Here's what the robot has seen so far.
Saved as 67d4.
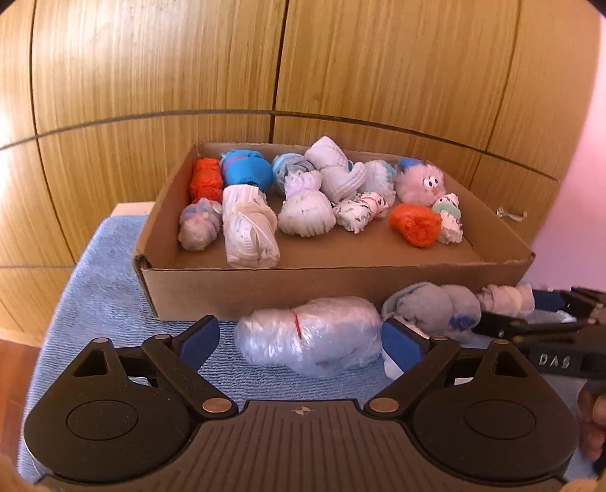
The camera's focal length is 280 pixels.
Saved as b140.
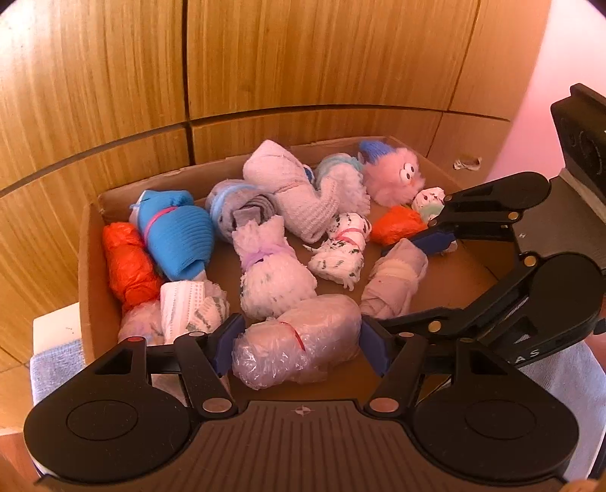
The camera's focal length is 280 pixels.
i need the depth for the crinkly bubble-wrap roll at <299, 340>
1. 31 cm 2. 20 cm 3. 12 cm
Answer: 3
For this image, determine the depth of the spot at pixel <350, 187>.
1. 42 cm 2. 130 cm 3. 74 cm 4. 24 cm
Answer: 4
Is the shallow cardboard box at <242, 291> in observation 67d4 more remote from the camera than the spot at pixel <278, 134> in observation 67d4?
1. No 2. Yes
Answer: 1
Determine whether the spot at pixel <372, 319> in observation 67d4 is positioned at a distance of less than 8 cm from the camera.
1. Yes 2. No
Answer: 2
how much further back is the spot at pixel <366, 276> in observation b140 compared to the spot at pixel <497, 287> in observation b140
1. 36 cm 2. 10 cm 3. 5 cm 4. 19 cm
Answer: 2
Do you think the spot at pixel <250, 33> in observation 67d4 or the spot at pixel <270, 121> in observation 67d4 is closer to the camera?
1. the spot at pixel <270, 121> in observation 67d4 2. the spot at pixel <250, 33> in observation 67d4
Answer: 2
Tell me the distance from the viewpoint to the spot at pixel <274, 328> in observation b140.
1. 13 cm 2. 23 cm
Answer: 1
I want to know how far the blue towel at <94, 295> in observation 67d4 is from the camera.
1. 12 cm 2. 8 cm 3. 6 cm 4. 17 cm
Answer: 4
